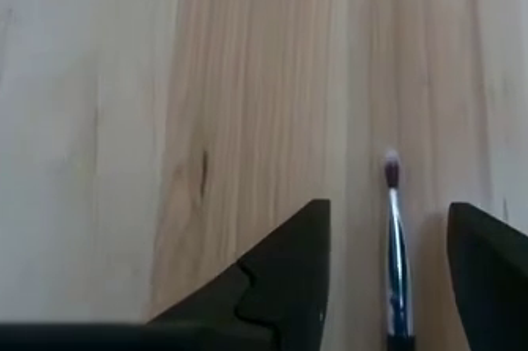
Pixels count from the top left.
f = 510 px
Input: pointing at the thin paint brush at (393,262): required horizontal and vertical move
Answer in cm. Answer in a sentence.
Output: For the TCP to aim directly at the thin paint brush at (393,262), the required in-plane correction is 0.1 cm to the right and 1.2 cm down.
